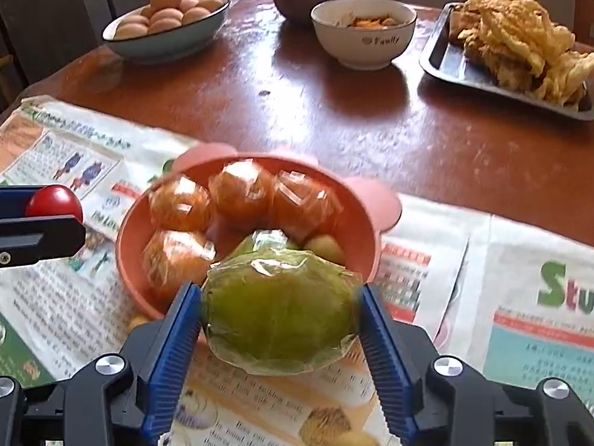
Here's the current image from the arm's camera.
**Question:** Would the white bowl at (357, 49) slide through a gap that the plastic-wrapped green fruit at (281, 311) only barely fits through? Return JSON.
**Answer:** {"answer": "no"}

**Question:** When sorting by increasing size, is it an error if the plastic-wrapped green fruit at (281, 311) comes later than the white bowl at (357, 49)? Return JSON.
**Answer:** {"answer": "yes"}

